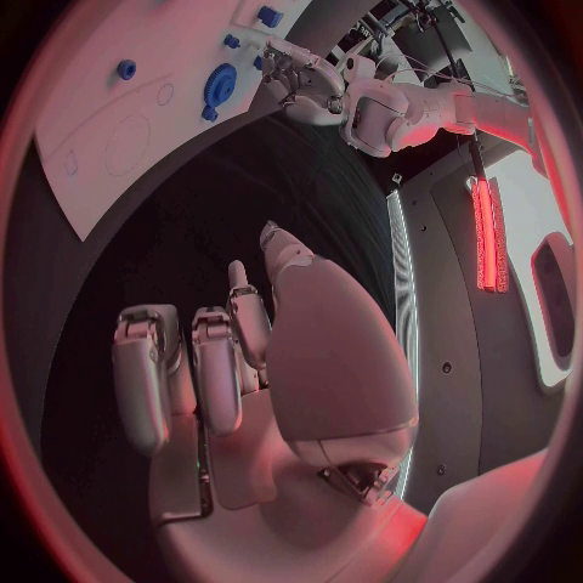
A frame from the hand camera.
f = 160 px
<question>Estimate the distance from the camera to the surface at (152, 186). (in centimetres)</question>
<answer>20 centimeters</answer>
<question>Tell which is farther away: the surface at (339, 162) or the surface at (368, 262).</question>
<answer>the surface at (339, 162)</answer>
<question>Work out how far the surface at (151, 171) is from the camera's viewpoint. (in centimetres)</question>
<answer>18 centimeters</answer>
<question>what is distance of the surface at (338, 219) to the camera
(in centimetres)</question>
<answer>121 centimeters</answer>
